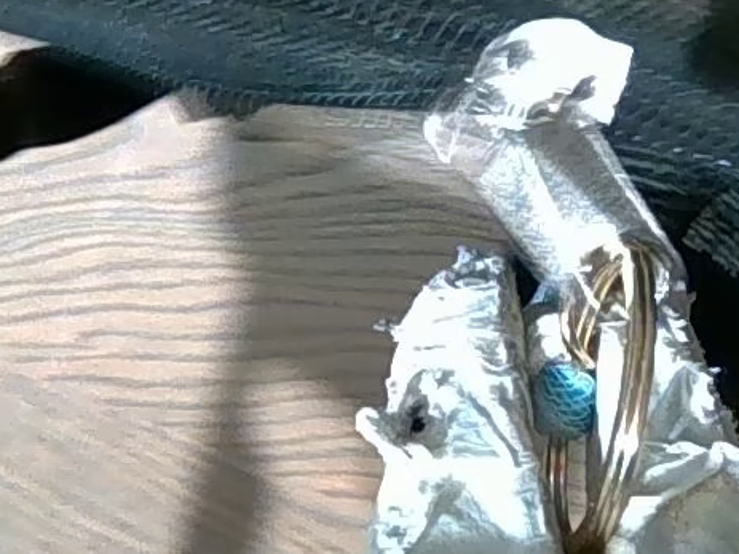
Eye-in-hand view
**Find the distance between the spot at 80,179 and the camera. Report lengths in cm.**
That's 34.5 cm.

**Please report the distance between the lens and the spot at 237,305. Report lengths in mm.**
It's about 335 mm away.

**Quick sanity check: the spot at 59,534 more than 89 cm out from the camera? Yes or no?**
No.

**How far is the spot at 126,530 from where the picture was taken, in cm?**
38.7 cm, roughly.

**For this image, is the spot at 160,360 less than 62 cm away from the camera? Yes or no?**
Yes.

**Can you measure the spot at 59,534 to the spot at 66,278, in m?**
Straight line: 0.108 m.

